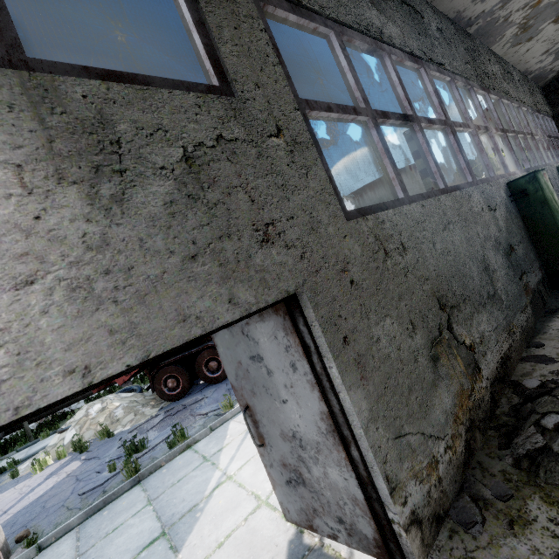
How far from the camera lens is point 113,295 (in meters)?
1.37

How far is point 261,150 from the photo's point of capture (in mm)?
2186

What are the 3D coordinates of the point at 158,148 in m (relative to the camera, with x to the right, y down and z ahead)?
(-0.74, -0.80, 1.71)

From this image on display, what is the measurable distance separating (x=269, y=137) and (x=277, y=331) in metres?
1.58

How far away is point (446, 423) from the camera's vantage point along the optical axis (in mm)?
2637

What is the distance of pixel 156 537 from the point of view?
3.62 meters

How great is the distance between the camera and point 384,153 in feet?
11.2

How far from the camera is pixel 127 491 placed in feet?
16.8

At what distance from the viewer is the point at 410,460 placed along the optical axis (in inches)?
88.0

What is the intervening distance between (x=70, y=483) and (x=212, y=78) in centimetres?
891

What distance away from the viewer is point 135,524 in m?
4.06

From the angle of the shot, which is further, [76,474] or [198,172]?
[76,474]

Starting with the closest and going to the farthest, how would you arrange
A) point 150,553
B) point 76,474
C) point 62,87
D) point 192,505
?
point 62,87, point 150,553, point 192,505, point 76,474

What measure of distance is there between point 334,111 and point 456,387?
10.4 feet

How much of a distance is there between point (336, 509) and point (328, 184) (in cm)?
283

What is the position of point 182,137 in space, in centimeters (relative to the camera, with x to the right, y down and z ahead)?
(-63, -92, 182)

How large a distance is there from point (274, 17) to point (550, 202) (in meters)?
6.49

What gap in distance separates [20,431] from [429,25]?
26.1 metres

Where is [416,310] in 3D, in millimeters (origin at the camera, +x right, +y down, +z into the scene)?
(1385, 314, 2832)

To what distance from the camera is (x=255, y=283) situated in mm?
1847

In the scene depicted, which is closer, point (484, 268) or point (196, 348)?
point (484, 268)

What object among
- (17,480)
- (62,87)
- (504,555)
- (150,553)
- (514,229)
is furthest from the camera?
(17,480)

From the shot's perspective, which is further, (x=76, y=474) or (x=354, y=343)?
(x=76, y=474)
